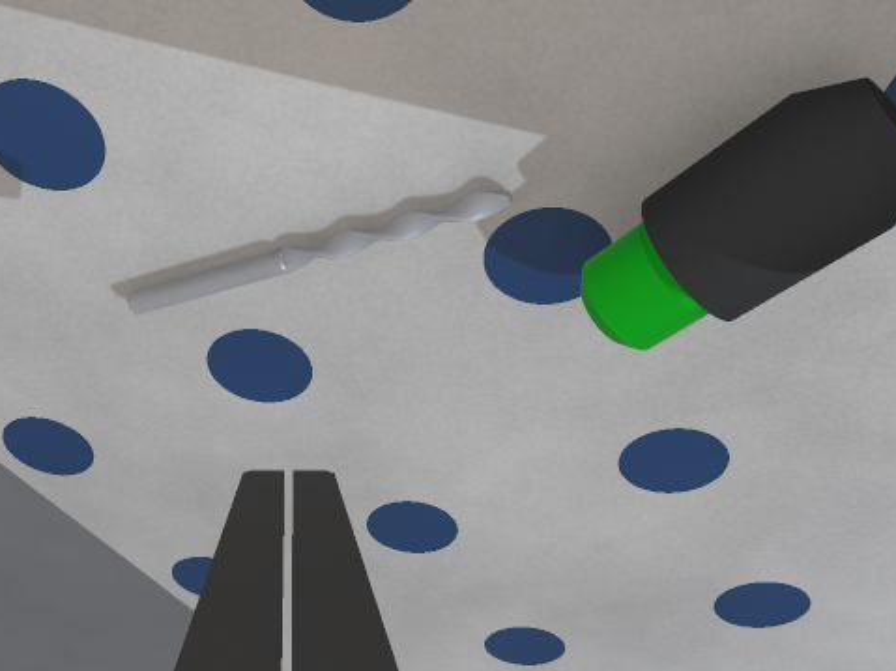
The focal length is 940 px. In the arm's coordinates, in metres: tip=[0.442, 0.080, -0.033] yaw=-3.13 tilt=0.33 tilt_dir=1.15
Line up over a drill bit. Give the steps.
Drill bit: at (302, 256)
Going straight down, the gripper lands at: (331, 255)
Gap right in the picture ≈ -0.004 m
Gap up in the picture ≈ -0.001 m
Picture right, in the arm's axes = (cos(yaw), sin(yaw)) = (cos(-3.13), sin(-3.13)) = (-1.000, -0.012)
Picture up, in the arm's axes = (-sin(yaw), cos(yaw)) = (0.012, -1.000)
Move = gap right × picture right + gap up × picture up = -0.004 × (-1.000, -0.012) + (-0.001) × (0.012, -1.000) = (0.004, 0.001) m
Goal = tip + move = (0.442, 0.080) + (0.004, 0.001) = (0.446, 0.081) m
Distance to move = √(0.004² + 0.001²) = 0.004 m
Lined up to begin with (within 0.02 m)? 0.004 < 0.02, so yes
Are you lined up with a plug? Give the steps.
Plug: at (758, 214)
Going straight down, the gripper lands at: (331, 255)
Gap right in the picture ≈ 0.050 m
Gap up in the picture ≈ 0.024 m
Picture right, in the arm's axes = (cos(yaw), sin(yaw)) = (cos(-3.13), sin(-3.13)) = (-1.000, -0.012)
Picture up, in the arm's axes = (-sin(yaw), cos(yaw)) = (0.012, -1.000)
Move = gap right × picture right + gap up × picture up = 0.050 × (-1.000, -0.012) + 0.024 × (0.012, -1.000) = (-0.050, -0.025) m
Goal = tip + move = (0.442, 0.080) + (-0.050, -0.025) = (0.392, 0.055) m
Distance to move = √((-0.050)² + (-0.025)²) = 0.056 m
Lined up (within 0.02 m)? 0.056 ≥ 0.02, so no
